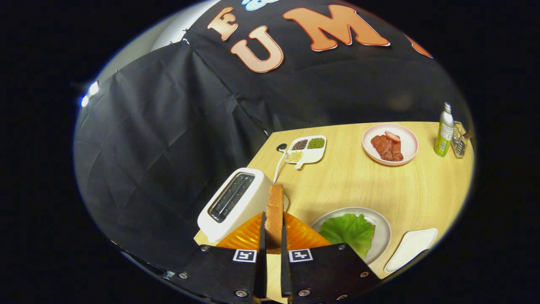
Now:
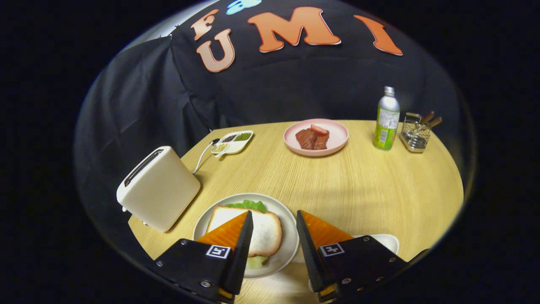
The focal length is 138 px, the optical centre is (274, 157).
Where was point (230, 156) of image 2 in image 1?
[308, 165]
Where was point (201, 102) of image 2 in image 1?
[251, 104]
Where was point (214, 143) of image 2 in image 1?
[284, 150]
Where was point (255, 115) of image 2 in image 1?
[314, 115]
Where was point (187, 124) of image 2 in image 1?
[240, 128]
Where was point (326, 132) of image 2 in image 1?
[399, 140]
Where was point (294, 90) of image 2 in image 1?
[355, 90]
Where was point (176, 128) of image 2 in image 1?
[229, 133]
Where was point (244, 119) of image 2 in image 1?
[302, 119]
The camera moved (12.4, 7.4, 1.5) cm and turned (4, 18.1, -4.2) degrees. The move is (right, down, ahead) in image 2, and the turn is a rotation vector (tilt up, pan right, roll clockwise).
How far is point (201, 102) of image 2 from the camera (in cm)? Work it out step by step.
Same point in image 1: (251, 104)
Lens distortion: too large to triangulate
Depth by eye ≈ 88.3 cm
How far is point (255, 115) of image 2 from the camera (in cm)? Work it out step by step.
Same point in image 1: (314, 115)
Lens distortion: too large to triangulate
Depth by eye ≈ 80.3 cm
